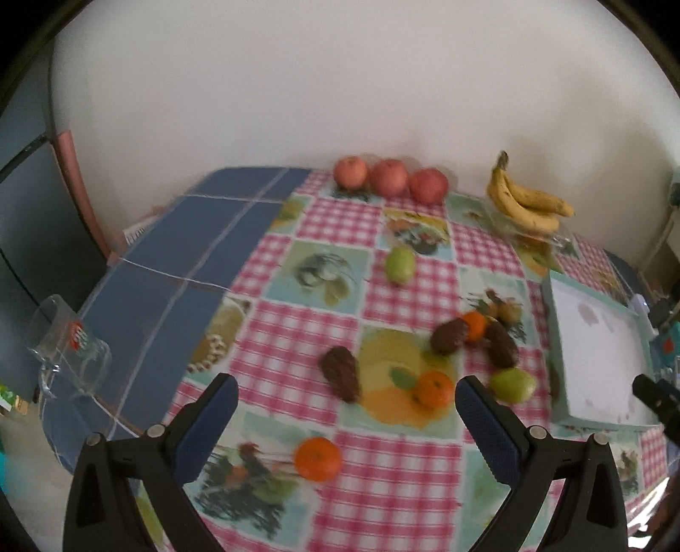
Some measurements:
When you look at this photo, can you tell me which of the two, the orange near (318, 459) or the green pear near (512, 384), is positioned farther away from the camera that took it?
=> The green pear is the farther one.
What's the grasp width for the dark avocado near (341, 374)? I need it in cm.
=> About 3.1 centimeters, judging by the image.
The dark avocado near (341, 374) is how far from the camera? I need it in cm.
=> I'd say 22.3 centimeters.
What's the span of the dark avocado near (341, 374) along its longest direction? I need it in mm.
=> 54 millimeters or so.
